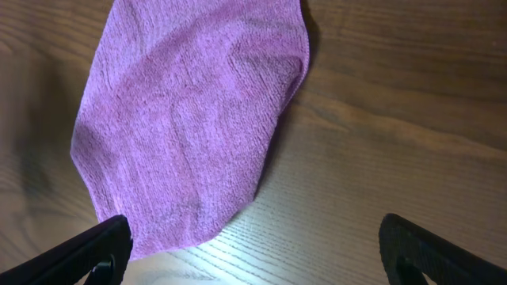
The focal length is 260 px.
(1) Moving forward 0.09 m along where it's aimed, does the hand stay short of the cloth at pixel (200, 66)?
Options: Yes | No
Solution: Yes
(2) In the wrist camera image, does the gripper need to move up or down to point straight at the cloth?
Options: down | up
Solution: up
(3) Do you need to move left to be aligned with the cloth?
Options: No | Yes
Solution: Yes
